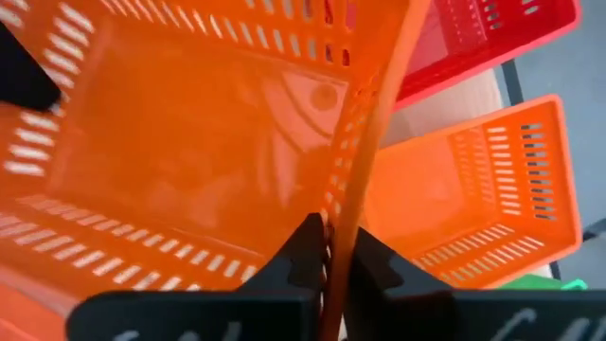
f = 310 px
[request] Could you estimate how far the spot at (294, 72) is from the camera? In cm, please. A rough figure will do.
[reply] about 19 cm
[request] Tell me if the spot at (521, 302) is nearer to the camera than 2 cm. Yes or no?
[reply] no
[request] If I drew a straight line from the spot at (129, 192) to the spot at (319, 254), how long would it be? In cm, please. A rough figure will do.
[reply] about 19 cm
